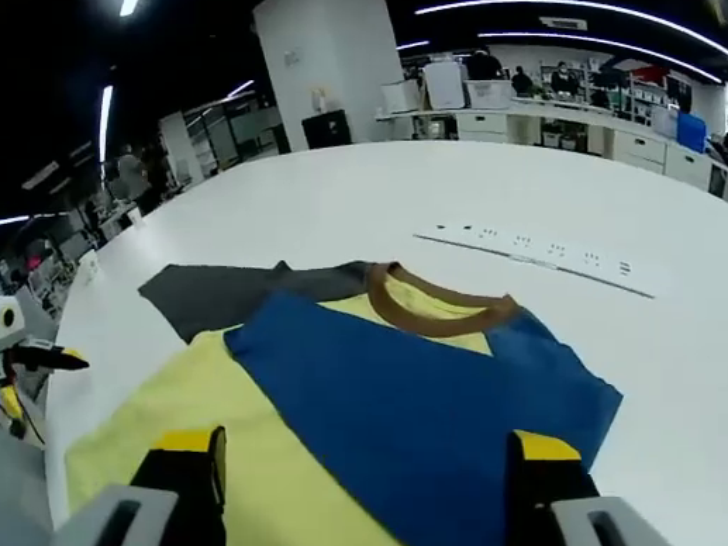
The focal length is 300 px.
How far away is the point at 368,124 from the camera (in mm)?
2385

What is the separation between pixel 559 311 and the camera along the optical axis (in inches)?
8.27

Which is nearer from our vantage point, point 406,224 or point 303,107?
point 406,224

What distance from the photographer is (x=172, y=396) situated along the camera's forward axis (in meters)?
0.21

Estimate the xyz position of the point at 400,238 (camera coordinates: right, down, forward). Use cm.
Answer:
(4.5, -4.3, 36.3)

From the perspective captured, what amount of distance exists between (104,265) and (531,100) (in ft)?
15.85

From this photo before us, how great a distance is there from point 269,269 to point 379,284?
0.16 metres

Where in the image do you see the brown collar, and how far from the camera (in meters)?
[435, 304], 0.243 meters

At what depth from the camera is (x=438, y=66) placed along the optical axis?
1.69m

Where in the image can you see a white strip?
(537, 255)

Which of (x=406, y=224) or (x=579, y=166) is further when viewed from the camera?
(x=579, y=166)

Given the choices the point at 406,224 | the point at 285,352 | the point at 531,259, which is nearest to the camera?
the point at 285,352

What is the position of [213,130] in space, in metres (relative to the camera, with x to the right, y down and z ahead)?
(-2.758, -2.706, 4.553)

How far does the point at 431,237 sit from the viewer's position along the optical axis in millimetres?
351

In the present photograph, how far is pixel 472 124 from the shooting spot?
175.8 centimetres

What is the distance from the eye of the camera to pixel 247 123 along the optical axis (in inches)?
178.83

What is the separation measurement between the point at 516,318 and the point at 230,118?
5.95m

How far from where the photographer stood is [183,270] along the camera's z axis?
437 millimetres

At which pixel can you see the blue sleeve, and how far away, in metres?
[421, 414], 0.159 metres

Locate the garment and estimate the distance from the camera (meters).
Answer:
(303,497), 0.128 meters

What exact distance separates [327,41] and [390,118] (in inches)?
35.48
